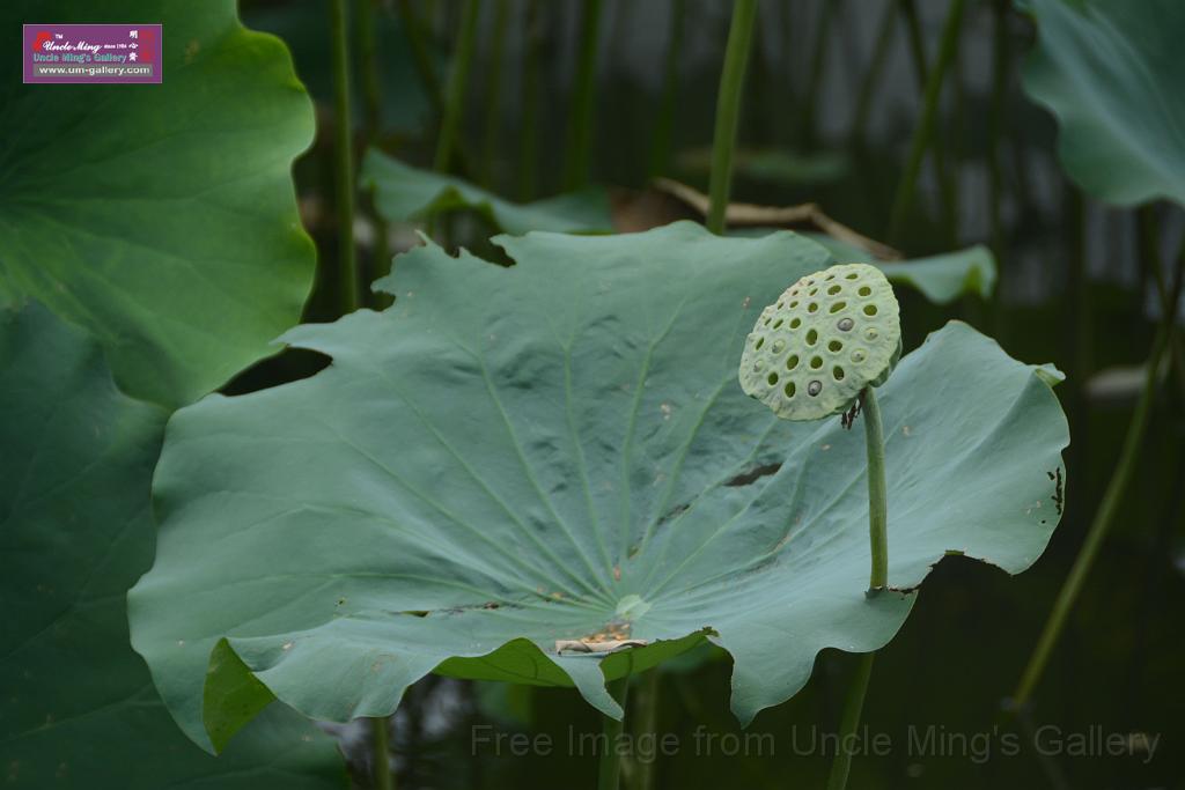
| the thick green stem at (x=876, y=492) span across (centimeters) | 0.9 |
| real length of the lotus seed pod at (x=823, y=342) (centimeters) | 8.9 |
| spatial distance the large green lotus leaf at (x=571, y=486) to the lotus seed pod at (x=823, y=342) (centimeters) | 29.3 |
